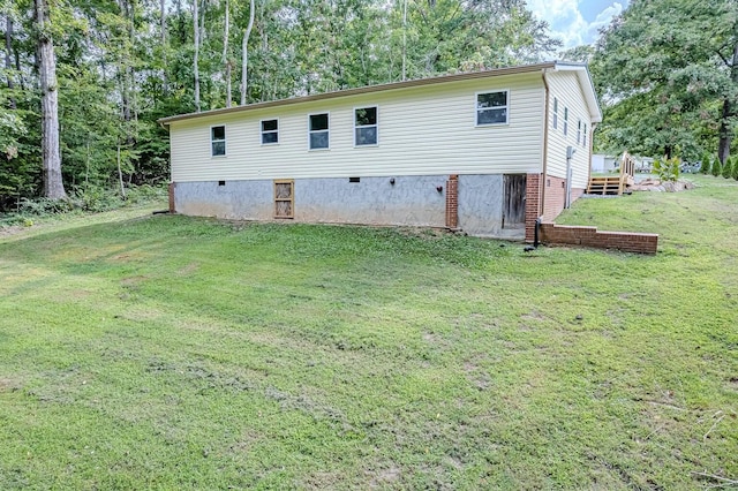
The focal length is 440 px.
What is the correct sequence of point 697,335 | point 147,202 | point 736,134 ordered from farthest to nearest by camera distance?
point 736,134 → point 147,202 → point 697,335

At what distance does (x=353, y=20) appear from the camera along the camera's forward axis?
27.5 metres

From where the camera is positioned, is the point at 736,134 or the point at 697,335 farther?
the point at 736,134

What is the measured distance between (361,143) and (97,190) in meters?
12.5

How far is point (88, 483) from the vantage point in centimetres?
273

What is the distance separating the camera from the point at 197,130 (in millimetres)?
14891

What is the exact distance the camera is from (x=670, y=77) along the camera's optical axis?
21141mm

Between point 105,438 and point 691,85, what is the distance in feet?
86.6

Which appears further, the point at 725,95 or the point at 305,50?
the point at 305,50

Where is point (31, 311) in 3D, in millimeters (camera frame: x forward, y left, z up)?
(5820, 4482, -881)

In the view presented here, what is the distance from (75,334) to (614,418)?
5.51 meters

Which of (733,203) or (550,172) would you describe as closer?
(550,172)

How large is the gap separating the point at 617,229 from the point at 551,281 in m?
3.74

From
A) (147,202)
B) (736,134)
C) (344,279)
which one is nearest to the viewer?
(344,279)

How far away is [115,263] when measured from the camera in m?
8.77

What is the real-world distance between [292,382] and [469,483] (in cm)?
182

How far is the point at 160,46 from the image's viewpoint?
76.5 ft

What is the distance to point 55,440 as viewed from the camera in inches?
123

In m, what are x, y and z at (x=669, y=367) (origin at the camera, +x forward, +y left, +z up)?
(4.04, -2.77, -1.12)

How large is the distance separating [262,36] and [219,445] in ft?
87.9

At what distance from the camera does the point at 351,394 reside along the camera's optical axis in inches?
147

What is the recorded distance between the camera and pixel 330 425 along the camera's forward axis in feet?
10.9

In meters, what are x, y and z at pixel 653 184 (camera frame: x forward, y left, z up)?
(15.77, -10.24, 2.18)
